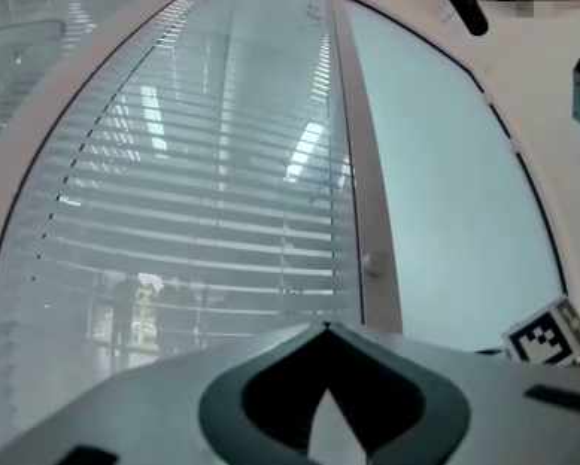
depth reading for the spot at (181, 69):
28.4 cm
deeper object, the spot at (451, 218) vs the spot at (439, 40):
the spot at (439, 40)
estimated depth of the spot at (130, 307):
19.0 cm
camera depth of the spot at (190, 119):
26.5 cm
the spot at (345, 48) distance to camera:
41.6 cm
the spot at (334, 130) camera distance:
32.4 cm
